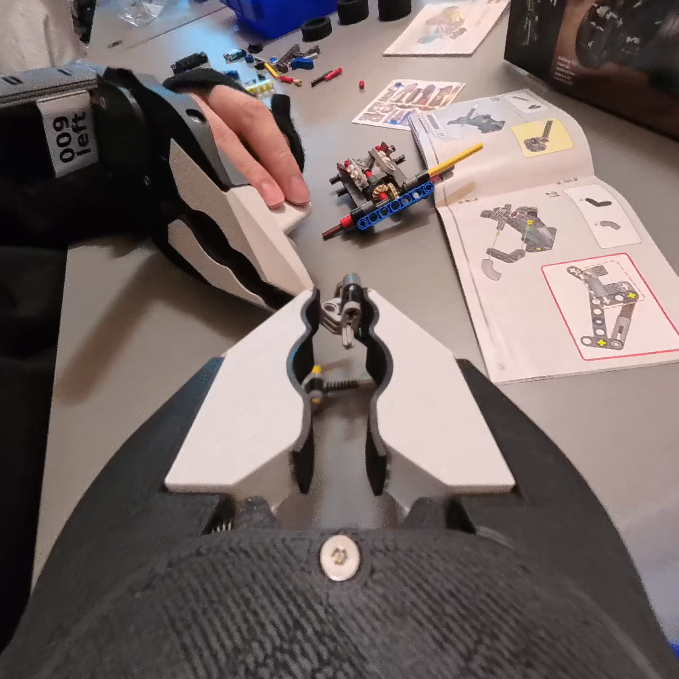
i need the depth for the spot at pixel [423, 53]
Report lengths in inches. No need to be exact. about 14 in
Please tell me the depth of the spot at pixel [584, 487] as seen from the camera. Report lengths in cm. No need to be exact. about 6 cm
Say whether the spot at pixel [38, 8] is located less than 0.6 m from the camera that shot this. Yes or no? no
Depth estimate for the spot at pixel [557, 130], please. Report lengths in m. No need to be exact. about 0.23 m
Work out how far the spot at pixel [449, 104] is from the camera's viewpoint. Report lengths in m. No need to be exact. about 0.30 m
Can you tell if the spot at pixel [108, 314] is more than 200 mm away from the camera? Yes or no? yes
